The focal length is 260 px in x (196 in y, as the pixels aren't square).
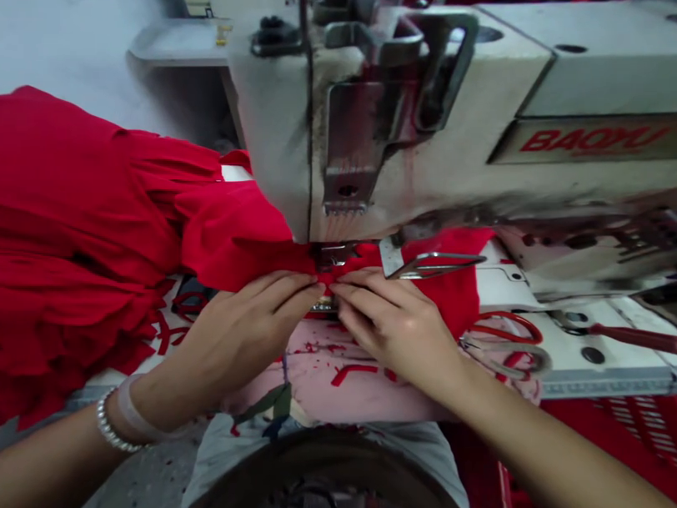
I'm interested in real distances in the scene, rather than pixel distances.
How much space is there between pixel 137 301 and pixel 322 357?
0.700ft

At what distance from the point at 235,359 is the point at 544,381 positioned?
1.185 feet

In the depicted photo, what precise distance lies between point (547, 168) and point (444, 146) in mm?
46

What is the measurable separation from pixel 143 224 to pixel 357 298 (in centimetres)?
27.3

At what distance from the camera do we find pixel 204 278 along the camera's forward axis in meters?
0.20

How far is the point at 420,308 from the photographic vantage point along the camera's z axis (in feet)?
0.63

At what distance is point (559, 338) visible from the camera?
362 mm

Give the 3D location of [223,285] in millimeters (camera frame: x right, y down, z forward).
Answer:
(-92, 34, 198)

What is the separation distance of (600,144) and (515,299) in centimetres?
21.4

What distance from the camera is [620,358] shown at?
0.35 m

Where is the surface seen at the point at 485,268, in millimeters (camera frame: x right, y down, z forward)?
(148, 20, 286)

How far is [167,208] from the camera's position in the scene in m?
0.31

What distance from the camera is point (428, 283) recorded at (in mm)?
255

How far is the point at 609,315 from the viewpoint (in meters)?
0.38

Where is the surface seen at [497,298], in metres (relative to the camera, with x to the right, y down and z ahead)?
(0.150, 0.057, 0.268)

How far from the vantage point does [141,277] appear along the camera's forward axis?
293 mm

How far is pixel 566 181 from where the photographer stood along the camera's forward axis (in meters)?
0.12
